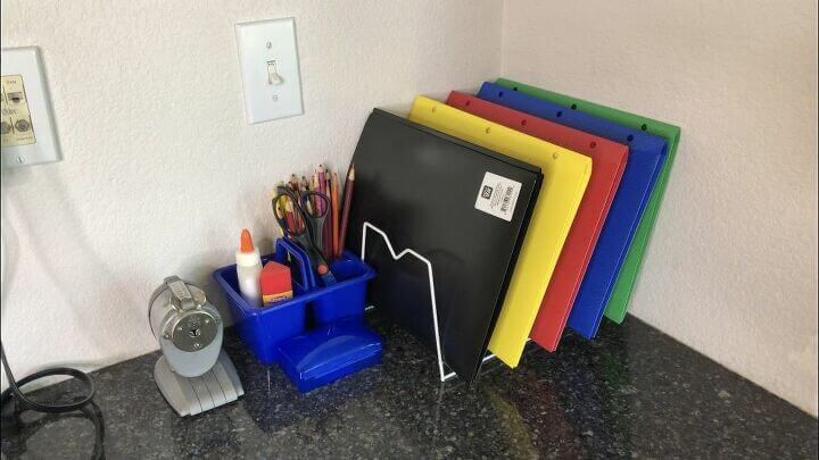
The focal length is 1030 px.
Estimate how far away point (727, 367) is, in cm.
116.3
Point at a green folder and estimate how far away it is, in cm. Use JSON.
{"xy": [656, 194], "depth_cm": 113.6}
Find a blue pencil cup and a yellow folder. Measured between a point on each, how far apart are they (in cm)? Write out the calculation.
Blue pencil cup: at (302, 302), depth ≈ 115.7 cm
Yellow folder: at (542, 222), depth ≈ 110.4 cm
Offset across the image ≈ 27.8 cm
Depth offset = 115.7 - 110.4 = 5.3 cm
Straight-line distance = sqrt(offset across the image^2 + depth offset^2) = sqrt(27.8^2 + 5.3^2) = 28.3 cm
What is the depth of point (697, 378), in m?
1.155
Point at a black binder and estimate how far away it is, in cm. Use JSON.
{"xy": [441, 230], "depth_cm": 115.7}
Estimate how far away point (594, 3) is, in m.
1.189
